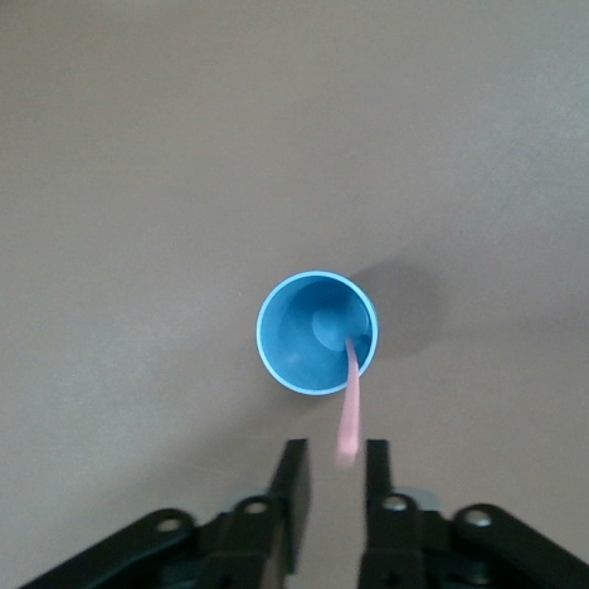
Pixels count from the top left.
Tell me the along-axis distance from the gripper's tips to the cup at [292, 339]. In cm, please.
20.8
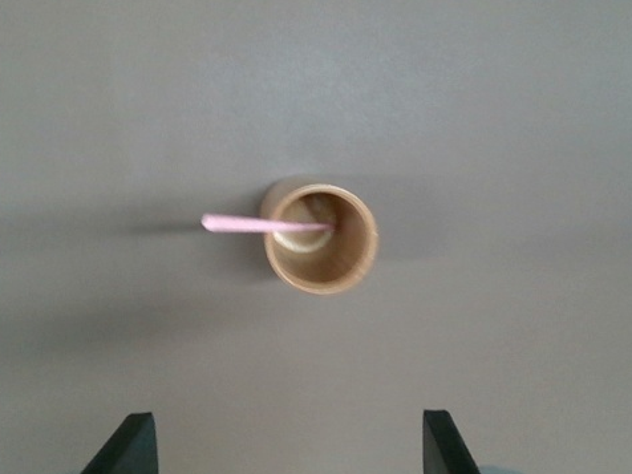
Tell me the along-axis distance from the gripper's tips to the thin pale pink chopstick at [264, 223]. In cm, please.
20.6
